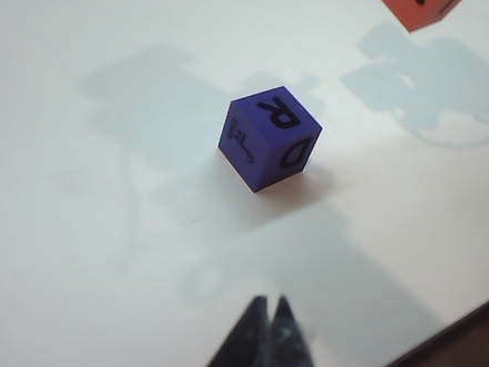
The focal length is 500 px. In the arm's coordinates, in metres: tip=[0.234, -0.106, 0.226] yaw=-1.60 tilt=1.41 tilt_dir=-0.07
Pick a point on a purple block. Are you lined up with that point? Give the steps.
Purple block: pixel (270, 136)
Spot straight below the gripper: below the image
Error right in the image ≈ 0.010 m
Error up in the image ≈ 0.215 m
Image right, in the arm's axes = (cos(yaw), sin(yaw)) = (cos(-1.60), sin(-1.60)) = (-0.029, -1.000)
Image up, in the arm's axes = (-sin(yaw), cos(yaw)) = (1.000, -0.029)
Move = error right × image right + error up × image up = 0.010 × (-0.029, -1.000) + 0.215 × (1.000, -0.029) = (0.215, -0.016) m
Goal = tip + move = (0.234, -0.106) + (0.215, -0.016) = (0.449, -0.122) m
Distance to move = √(0.215² + (-0.016)²) = 0.216 m
Lined up (within 0.02 m)? 0.216 ≥ 0.02, so no
